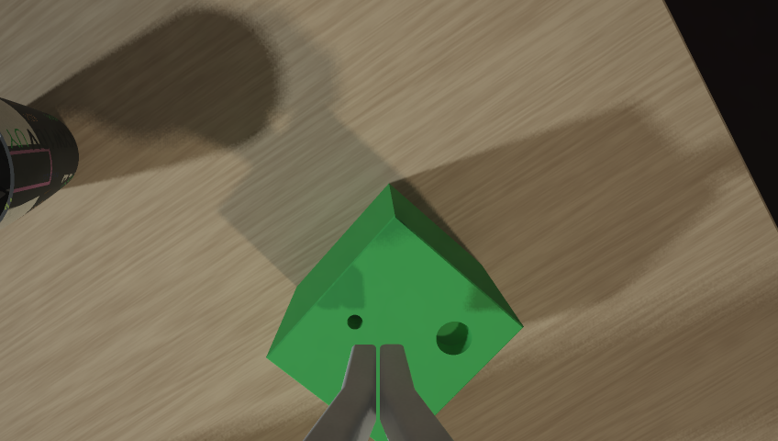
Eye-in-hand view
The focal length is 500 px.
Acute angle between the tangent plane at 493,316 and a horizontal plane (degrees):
0
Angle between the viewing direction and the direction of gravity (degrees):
13
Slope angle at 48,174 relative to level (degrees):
79
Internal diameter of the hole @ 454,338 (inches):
0.5
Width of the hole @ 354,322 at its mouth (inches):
0.2
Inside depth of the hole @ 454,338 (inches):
0.3
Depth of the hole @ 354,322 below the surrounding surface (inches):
0.3
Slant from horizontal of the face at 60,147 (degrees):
78
